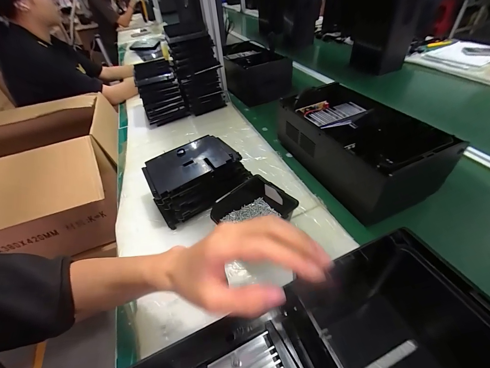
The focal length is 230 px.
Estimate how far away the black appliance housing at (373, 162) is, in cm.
53.6
